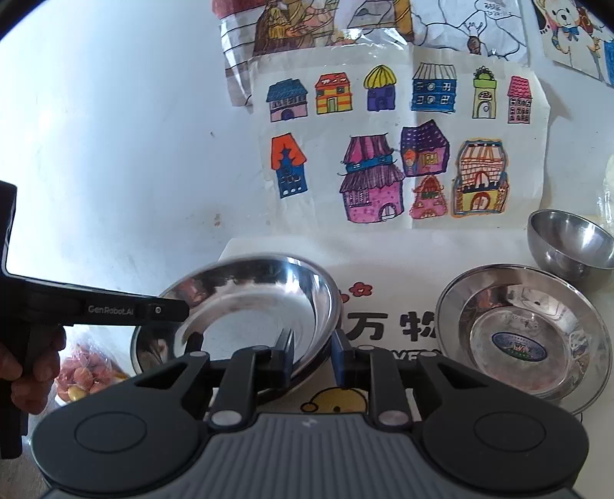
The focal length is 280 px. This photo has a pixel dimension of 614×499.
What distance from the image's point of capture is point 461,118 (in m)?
0.27

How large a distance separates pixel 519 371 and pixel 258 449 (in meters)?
0.20

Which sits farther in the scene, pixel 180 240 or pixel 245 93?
pixel 180 240

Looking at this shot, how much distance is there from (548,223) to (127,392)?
375 mm

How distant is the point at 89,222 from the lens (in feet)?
1.44

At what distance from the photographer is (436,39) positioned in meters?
0.22

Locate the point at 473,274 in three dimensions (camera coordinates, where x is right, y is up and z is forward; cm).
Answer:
(14.3, -0.7, 22.1)

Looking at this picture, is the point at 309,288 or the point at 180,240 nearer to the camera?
the point at 309,288

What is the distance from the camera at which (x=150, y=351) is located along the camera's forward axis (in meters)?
0.17

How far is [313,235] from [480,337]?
0.24m

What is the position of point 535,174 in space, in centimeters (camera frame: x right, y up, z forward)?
(29.8, 12.2, 27.5)

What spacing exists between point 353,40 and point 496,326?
319mm

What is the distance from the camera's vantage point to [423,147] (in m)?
0.29

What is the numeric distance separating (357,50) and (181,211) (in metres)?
0.33

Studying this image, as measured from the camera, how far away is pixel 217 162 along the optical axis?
34.4cm

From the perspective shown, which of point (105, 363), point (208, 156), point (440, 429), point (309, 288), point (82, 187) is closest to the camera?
point (440, 429)

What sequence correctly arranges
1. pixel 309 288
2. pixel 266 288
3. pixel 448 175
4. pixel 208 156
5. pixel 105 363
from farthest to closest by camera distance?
pixel 105 363 → pixel 208 156 → pixel 448 175 → pixel 266 288 → pixel 309 288

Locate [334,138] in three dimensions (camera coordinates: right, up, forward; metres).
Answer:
(0.029, 0.150, 0.308)

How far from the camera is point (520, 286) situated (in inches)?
8.16

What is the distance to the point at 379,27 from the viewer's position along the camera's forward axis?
0.22 meters

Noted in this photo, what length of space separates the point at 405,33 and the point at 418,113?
0.10 m

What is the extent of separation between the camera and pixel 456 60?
22.7 centimetres
